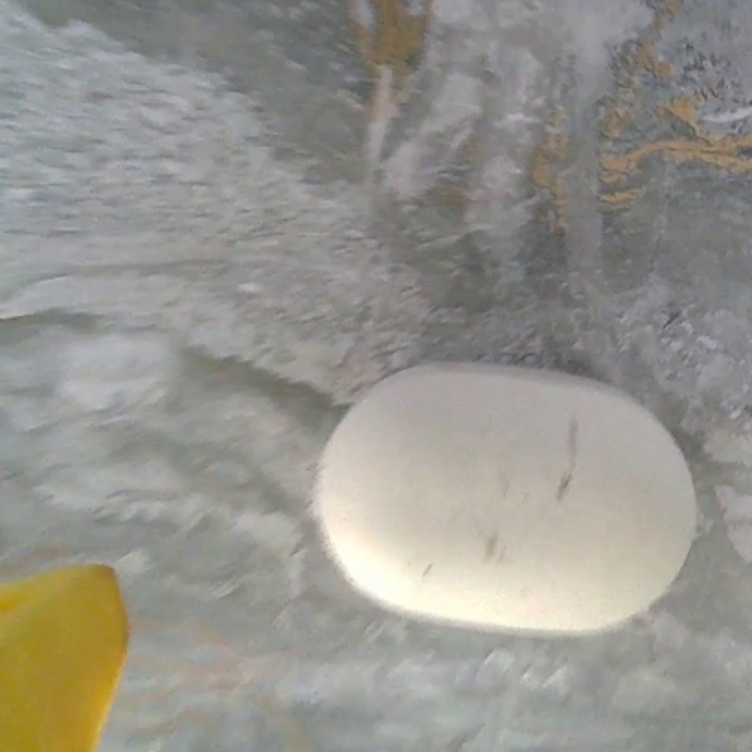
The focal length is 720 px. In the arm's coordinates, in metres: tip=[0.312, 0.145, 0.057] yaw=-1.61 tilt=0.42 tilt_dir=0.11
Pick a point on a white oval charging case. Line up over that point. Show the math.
White oval charging case: at (506, 499)
Spot straight below the gripper: (467, 551)
Offset right in the image: about 0.006 m
Offset up in the image: about 0.008 m
Image right, in the arm's axes = (cos(yaw), sin(yaw)) = (cos(-1.61), sin(-1.61)) = (-0.039, -0.999)
Image up, in the arm's axes = (-sin(yaw), cos(yaw)) = (0.999, -0.039)
Move = offset right * image right + offset up * image up = 0.006 * (-0.039, -0.999) + 0.008 * (0.999, -0.039) = (0.008, -0.006) m
Target = tip + move = (0.312, 0.145) + (0.008, -0.006) = (0.320, 0.139) m
Distance to move = sqrt(0.008^2 + (-0.006)^2) = 0.010 m
Lined up already (within 0.02 m)? 0.010 < 0.02, so yes
